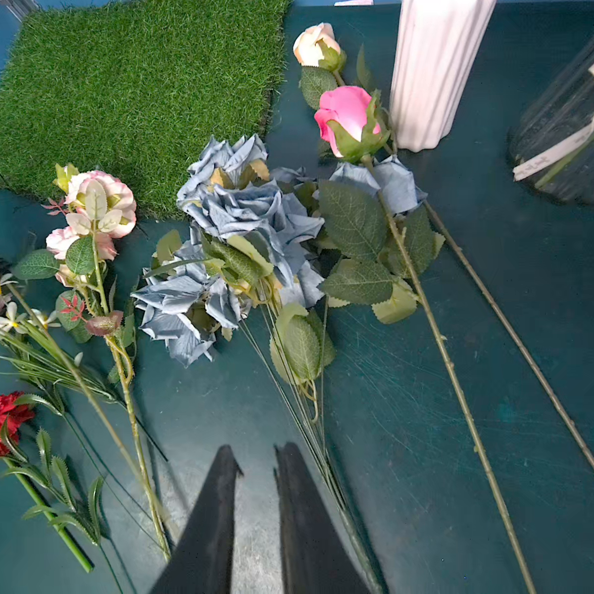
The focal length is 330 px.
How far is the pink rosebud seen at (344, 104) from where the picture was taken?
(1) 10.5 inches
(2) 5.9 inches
1
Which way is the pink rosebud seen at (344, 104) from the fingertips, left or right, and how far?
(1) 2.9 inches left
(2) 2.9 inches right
2
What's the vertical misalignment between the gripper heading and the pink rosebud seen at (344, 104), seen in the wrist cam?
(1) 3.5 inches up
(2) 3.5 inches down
1
